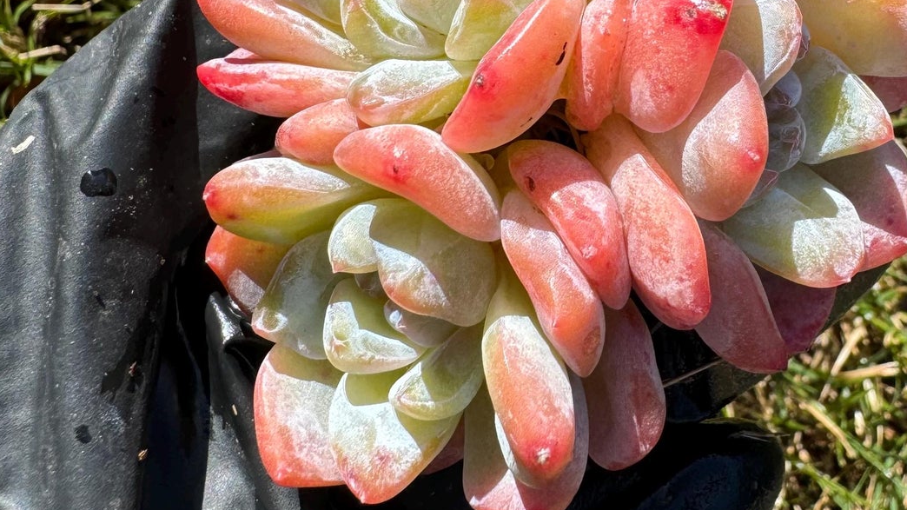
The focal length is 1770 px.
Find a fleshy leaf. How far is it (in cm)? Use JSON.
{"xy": [653, 226], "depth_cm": 22.1}
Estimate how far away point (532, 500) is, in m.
0.231
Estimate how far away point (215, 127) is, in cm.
28.1
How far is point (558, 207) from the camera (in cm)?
22.2
